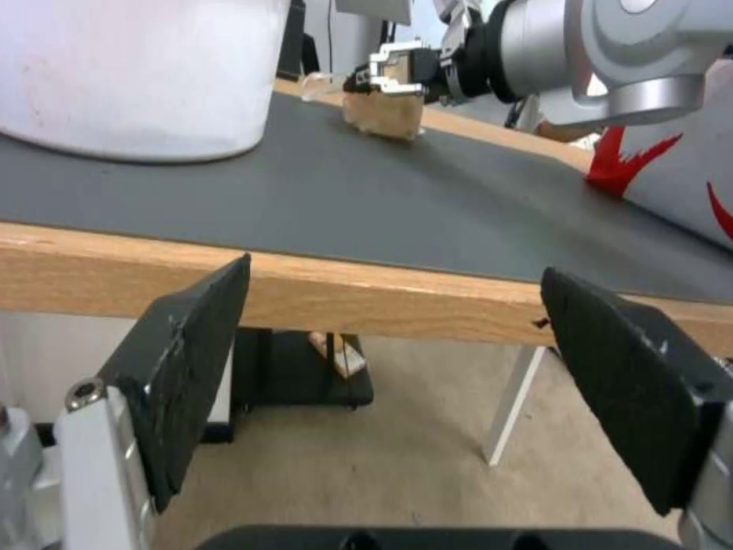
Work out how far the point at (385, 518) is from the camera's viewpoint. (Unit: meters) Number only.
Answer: 0.987
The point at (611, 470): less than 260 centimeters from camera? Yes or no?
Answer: yes
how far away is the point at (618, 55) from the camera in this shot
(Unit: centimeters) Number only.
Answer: 26.0
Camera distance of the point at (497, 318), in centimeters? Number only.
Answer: 21.6
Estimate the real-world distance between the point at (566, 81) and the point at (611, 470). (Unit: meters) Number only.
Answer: 1.392
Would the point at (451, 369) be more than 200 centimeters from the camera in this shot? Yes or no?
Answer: no
